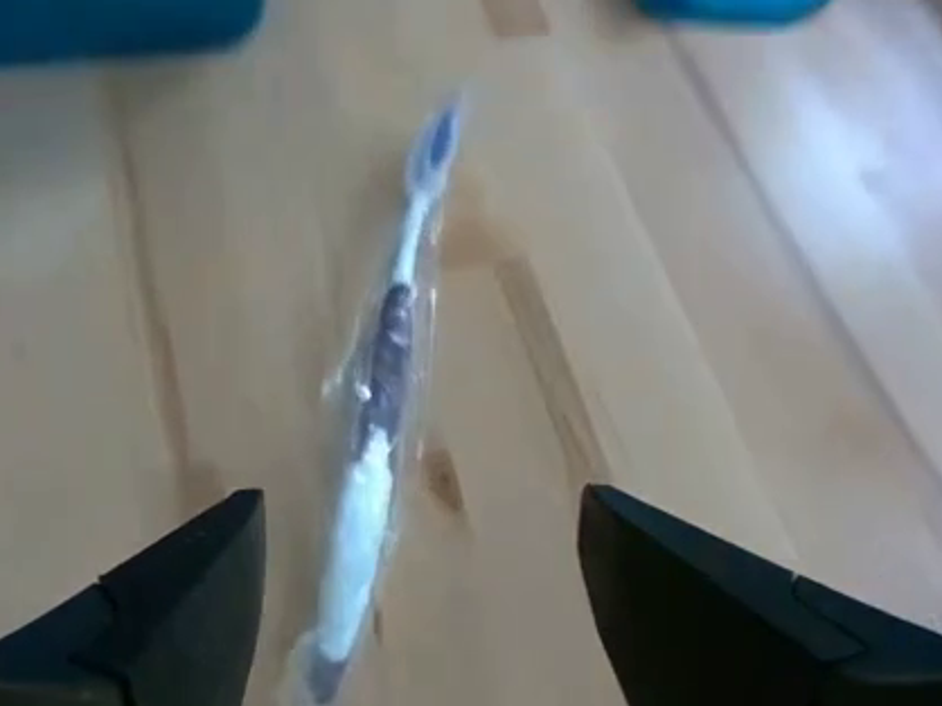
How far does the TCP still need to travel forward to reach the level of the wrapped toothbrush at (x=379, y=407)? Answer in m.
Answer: 0.096 m
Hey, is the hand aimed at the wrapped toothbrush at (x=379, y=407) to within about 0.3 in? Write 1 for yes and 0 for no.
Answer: 0
